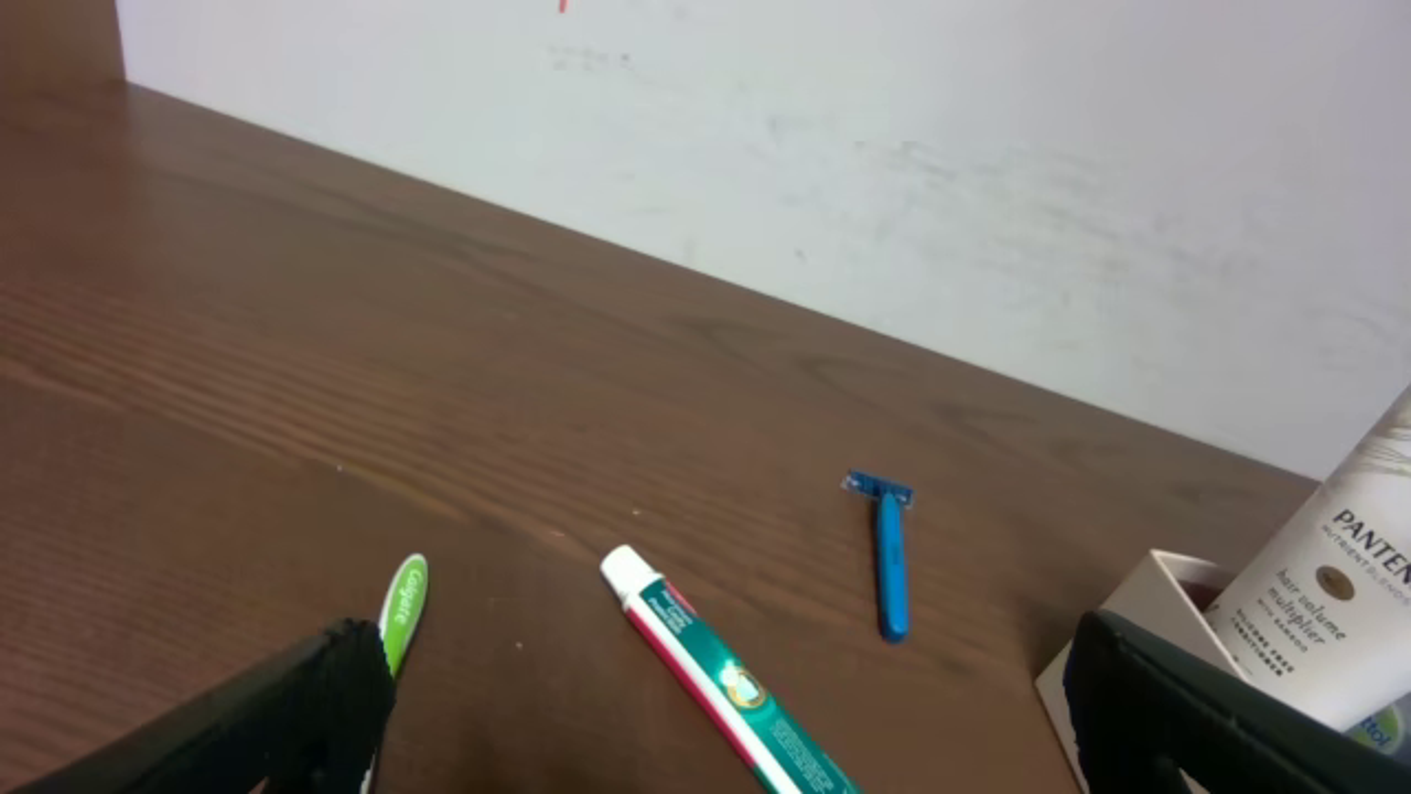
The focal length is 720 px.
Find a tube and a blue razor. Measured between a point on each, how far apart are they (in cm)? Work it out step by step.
Tube: pixel (772, 742), depth ≈ 25.4 cm
Blue razor: pixel (878, 488), depth ≈ 41.0 cm
Gap across the image ≈ 10.2 cm
Depth gap = 41.0 - 25.4 = 15.6 cm
Straight-line distance = sqrt(gap across the image^2 + depth gap^2) = sqrt(10.2^2 + 15.6^2) = 18.6 cm
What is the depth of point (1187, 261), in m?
0.551
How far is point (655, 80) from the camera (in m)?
0.537
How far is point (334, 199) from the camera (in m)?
0.532
